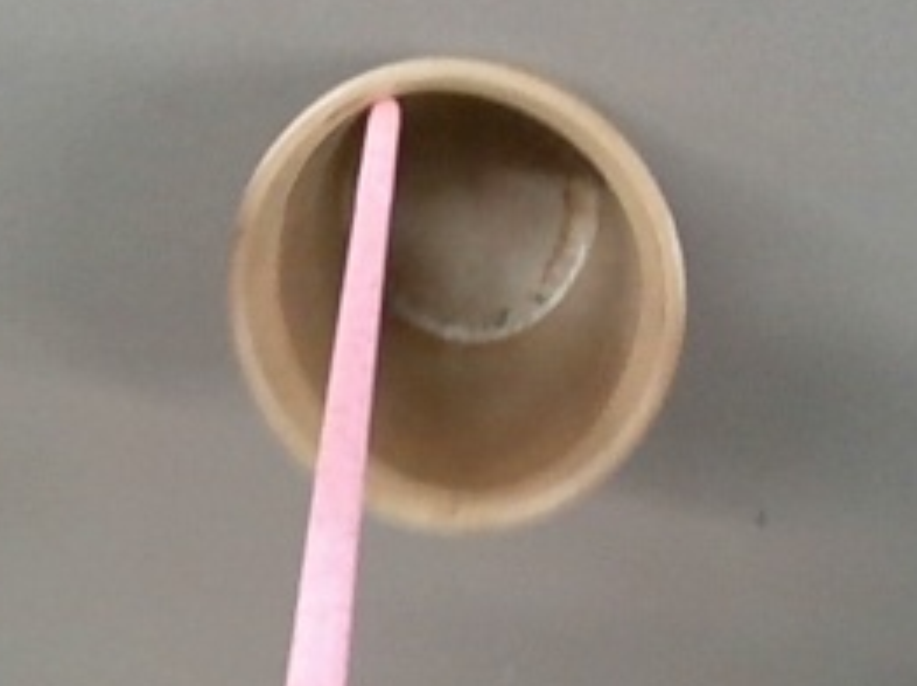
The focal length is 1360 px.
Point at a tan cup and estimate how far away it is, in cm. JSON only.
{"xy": [530, 320], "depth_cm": 35.2}
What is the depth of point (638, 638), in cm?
39.1
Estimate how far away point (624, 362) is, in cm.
25.2
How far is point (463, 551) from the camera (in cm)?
38.7
